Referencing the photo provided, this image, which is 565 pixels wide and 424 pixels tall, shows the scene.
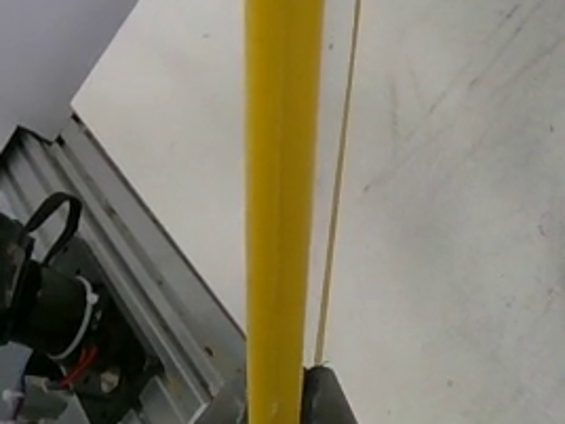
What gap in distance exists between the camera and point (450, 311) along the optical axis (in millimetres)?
419

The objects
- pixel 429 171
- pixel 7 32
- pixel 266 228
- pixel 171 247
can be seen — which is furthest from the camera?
pixel 7 32

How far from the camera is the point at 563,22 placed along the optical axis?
0.448 metres

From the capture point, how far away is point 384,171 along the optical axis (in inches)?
19.49

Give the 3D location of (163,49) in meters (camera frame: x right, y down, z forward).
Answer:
(-0.106, -0.144, 0.762)

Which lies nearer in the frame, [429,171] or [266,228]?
[266,228]

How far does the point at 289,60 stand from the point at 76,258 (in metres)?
0.652

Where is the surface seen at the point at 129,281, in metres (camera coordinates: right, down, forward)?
(-0.117, 0.054, 0.641)

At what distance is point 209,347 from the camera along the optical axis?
0.545 metres

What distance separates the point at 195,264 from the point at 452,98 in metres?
0.218

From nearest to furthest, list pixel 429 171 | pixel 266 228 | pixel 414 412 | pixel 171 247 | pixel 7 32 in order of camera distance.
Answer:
pixel 266 228 < pixel 414 412 < pixel 429 171 < pixel 171 247 < pixel 7 32

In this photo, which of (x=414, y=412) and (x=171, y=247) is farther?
(x=171, y=247)

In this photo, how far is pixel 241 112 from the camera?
2.071ft

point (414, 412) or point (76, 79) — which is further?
point (76, 79)

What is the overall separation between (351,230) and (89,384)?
23.5 centimetres

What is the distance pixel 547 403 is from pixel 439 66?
22.5 cm

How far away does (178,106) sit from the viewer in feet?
2.299

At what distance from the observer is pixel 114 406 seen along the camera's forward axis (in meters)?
0.574

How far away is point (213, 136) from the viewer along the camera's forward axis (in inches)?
25.30

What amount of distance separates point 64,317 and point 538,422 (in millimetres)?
362

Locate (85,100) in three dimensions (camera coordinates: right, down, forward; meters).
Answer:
(-0.193, -0.108, 0.834)

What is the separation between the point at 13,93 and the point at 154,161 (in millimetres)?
270

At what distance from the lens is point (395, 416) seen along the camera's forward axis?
41.4 cm
